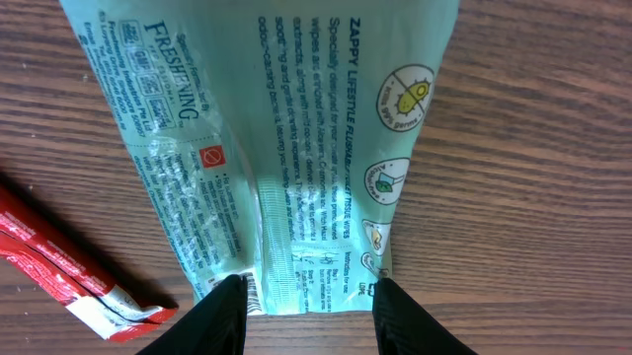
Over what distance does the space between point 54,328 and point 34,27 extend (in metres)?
0.146

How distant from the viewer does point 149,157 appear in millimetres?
71

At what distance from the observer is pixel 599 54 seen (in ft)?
0.275

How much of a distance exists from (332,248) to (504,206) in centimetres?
6.7

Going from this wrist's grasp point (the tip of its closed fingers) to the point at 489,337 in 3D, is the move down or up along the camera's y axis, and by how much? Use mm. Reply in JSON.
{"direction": "down", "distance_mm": 46}

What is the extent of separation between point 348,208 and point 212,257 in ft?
0.136

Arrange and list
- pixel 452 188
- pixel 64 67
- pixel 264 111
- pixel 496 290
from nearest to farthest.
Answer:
pixel 264 111
pixel 64 67
pixel 452 188
pixel 496 290

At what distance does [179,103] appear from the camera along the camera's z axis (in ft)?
0.206

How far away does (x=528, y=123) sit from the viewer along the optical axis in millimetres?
95

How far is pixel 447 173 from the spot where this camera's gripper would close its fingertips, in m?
0.058

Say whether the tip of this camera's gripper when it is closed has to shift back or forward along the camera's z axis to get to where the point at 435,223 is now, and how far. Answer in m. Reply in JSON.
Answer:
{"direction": "forward", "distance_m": 0.022}

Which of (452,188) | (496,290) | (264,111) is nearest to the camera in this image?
(264,111)

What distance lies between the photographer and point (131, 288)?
0.137 meters

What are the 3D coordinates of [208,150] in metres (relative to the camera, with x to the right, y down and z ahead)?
(-0.023, -0.006, 0.071)

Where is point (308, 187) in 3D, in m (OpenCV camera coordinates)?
(-0.001, 0.003, 0.076)

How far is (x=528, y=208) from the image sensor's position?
11.3cm

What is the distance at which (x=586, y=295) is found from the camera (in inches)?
5.50

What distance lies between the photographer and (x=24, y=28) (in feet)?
0.264

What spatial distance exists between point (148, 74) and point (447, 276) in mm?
129

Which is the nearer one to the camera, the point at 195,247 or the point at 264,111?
the point at 264,111

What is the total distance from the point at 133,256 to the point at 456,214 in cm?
12.5

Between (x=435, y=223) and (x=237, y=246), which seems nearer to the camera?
(x=237, y=246)

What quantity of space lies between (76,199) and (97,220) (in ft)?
0.033

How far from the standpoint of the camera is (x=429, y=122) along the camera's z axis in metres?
0.095

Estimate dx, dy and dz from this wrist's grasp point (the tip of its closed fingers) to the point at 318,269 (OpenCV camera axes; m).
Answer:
(0.002, -0.007, 0.000)

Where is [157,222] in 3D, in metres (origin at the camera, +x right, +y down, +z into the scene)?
(-0.057, 0.017, 0.116)

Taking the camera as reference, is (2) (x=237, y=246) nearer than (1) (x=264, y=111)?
No
